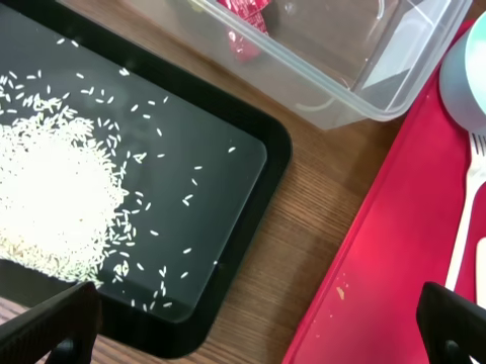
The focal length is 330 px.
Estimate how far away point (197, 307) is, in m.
0.263
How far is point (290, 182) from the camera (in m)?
0.287
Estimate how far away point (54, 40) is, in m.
0.250
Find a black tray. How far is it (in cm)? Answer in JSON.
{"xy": [231, 204], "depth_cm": 27.3}
